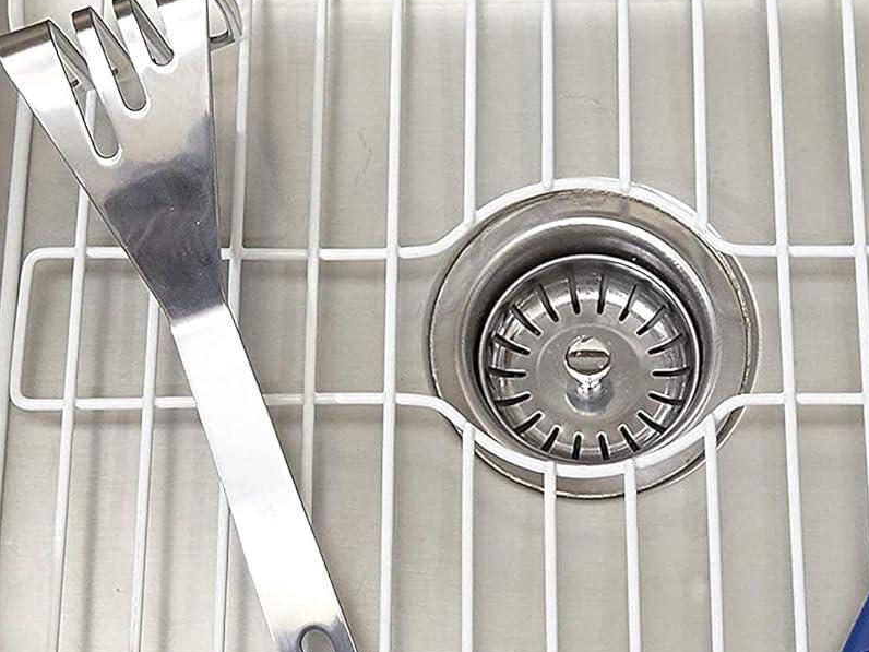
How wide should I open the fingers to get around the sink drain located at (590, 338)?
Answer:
~4.5in
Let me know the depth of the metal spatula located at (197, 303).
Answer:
~33.4in
